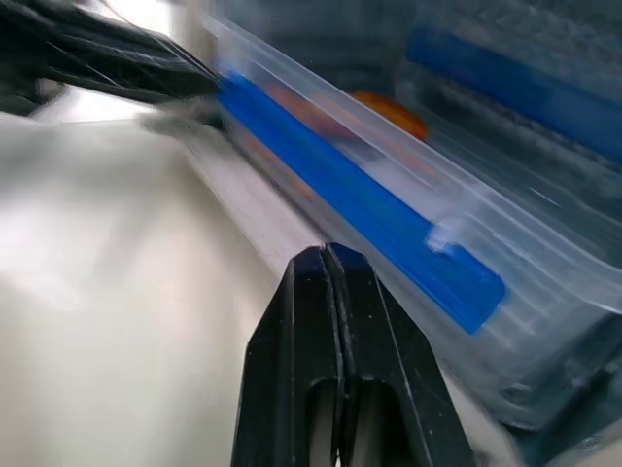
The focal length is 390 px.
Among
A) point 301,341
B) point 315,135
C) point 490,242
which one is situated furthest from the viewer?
point 315,135

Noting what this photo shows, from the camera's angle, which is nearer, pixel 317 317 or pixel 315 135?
pixel 317 317

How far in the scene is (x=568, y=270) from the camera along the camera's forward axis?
0.090m

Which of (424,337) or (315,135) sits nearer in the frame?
(424,337)

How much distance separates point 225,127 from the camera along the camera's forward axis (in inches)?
7.18

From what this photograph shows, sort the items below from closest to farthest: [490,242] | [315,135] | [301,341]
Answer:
[301,341] < [490,242] < [315,135]

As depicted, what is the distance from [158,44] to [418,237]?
0.407 feet

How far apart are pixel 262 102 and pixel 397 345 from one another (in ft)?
0.402

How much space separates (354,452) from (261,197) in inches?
4.40

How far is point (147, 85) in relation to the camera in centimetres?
15.0

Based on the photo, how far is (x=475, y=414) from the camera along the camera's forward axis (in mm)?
106

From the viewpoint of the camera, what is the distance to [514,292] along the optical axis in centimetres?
9.8

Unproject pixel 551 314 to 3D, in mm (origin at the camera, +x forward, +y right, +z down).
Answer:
(95, 61, 21)

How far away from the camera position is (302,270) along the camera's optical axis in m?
0.075

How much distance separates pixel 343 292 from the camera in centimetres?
7.0

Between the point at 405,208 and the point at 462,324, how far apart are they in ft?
0.119

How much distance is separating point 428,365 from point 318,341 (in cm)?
1.8

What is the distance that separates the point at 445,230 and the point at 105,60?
0.129 meters

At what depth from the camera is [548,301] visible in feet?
0.310

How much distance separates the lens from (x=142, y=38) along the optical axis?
145mm

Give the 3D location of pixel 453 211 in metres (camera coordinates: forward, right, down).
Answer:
(0.107, 0.041, -0.006)

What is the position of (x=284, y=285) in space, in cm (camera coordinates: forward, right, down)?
(7.4, -0.4, 1.0)
